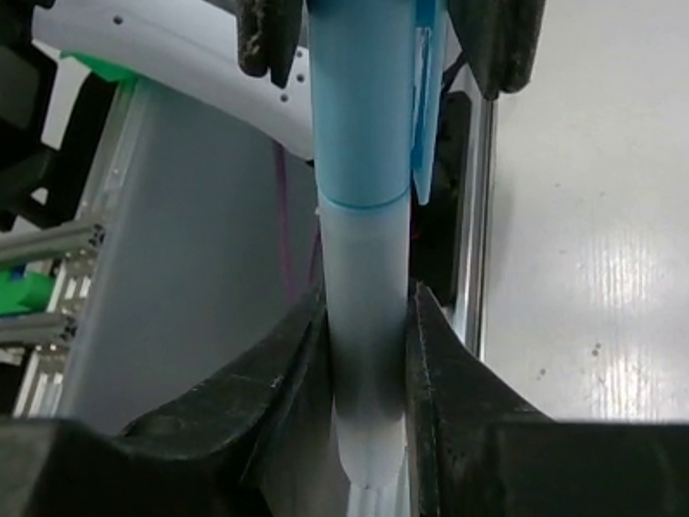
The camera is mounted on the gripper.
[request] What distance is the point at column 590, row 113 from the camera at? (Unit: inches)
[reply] 20.8 in
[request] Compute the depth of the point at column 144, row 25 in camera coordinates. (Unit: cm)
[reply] 41.3 cm
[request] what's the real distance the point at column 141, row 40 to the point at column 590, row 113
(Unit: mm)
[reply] 341 mm
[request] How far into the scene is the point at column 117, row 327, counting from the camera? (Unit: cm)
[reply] 79.5 cm
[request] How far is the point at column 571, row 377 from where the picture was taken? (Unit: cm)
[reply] 46.3 cm
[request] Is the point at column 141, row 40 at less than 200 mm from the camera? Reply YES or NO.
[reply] NO
